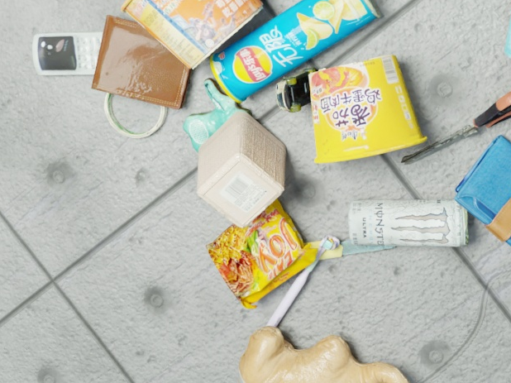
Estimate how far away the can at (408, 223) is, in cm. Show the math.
Endpoints: (347, 223), (467, 223)
True span ≈ 15.1 cm
Span in pixels = 467 - 347 = 120 px
Focal length ≈ 760 px
Depth = focal length · true span / span in pixels = 760 · 15.1 / 120 = 95.6 cm
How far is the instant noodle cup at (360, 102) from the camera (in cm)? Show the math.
Endpoints: (314, 161), (426, 137)
True span ≈ 13.7 cm
Span in pixels = √((426 - 314)² + (161 - 137)²) = 115 px
Depth = focal length · true span / span in pixels = 760 · 13.7 / 115 = 90.5 cm
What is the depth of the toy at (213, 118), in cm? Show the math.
Endpoints: (193, 147), (238, 104)
True span ≈ 8.2 cm
Span in pixels = √((238 - 193)² + (147 - 104)²) = 62 px
Depth = focal length · true span / span in pixels = 760 · 8.2 / 62 = 100.5 cm
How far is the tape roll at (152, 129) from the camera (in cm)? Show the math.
Endpoints: (103, 102), (166, 118)
True span ≈ 8.8 cm
Span in pixels = √((166 - 103)² + (118 - 102)²) = 65 px
Depth = focal length · true span / span in pixels = 760 · 8.8 / 65 = 102.9 cm
